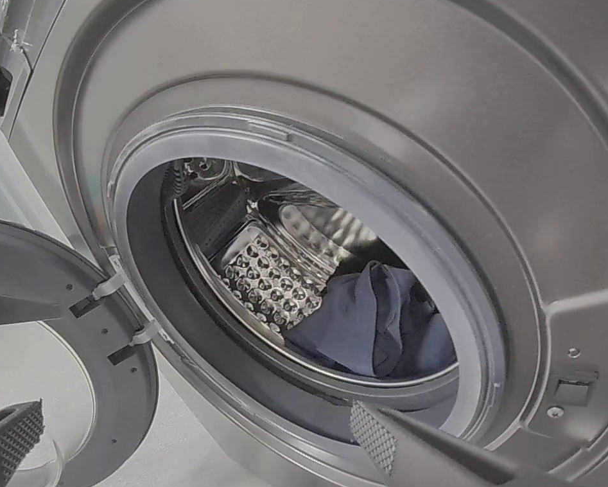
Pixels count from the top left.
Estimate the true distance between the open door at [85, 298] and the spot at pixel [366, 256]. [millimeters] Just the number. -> 453
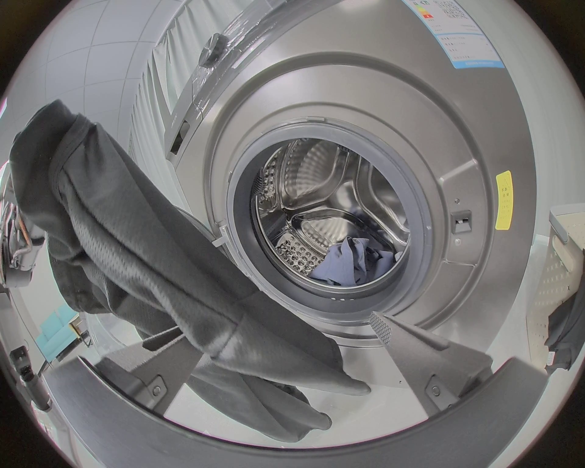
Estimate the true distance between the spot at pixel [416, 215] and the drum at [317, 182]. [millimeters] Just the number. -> 379
